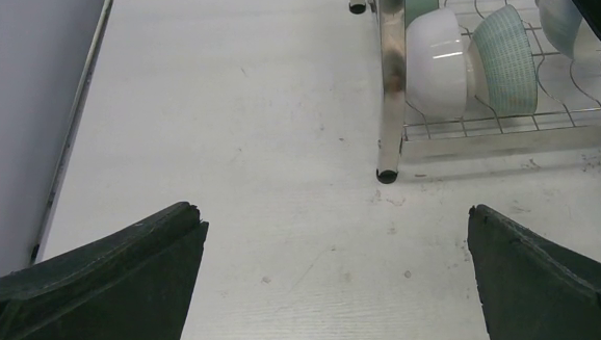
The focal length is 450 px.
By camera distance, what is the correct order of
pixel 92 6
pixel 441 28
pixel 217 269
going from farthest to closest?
pixel 92 6
pixel 217 269
pixel 441 28

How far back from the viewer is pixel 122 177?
0.517m

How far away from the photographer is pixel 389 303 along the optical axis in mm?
416

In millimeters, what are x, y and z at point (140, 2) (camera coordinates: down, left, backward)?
(-237, 223, -655)

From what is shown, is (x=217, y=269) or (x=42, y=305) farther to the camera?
(x=217, y=269)

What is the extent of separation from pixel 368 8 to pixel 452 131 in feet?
0.725

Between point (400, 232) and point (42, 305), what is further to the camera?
point (400, 232)

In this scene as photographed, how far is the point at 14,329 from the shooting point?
0.237ft

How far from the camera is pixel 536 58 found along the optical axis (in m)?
0.537

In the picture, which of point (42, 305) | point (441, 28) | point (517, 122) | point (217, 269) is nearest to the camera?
point (42, 305)

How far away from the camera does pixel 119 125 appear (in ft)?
1.813

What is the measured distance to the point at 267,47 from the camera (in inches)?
23.20

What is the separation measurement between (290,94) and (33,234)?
0.327 m

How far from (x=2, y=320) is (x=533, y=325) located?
3.73 inches

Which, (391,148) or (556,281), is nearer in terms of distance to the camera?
(556,281)

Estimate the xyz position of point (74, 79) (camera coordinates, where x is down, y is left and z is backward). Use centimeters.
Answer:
(-12.1, 29.8, -62.7)

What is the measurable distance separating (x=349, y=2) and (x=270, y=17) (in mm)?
110

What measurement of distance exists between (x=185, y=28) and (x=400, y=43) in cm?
37.7

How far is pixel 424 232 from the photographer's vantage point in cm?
44.6

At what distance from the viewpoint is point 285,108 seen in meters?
0.539

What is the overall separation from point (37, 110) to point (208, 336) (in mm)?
339

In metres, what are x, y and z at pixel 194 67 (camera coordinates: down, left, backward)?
(-0.131, 0.132, -0.585)

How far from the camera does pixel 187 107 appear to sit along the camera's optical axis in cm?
55.5
